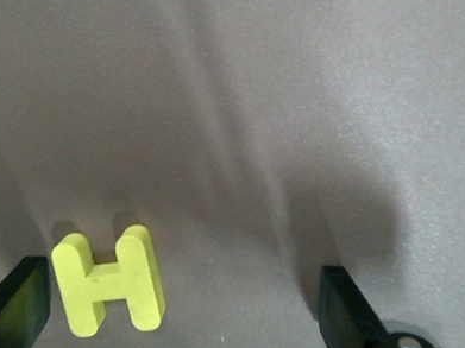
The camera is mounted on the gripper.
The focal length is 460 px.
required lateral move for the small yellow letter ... Left.
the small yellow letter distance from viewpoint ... 13.9 centimetres.
